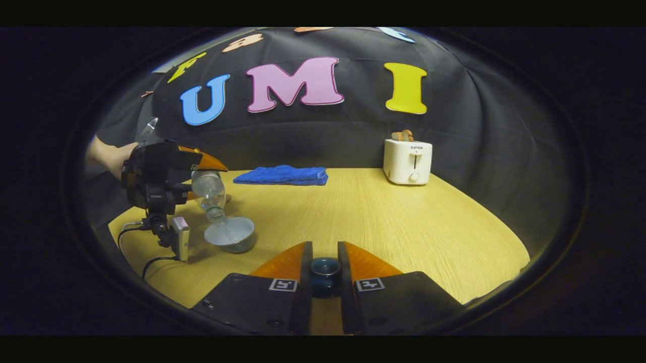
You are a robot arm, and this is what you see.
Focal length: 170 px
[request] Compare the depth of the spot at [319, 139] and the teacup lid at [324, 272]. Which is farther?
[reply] The spot at [319, 139]
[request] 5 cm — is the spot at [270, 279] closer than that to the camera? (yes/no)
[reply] No
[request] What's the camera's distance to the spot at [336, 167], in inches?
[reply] 28.1 in
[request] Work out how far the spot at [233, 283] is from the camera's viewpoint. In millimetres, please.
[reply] 60 mm
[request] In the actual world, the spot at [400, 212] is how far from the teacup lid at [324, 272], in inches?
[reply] 11.8 in
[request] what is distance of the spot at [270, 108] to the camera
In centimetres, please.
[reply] 56.7 cm
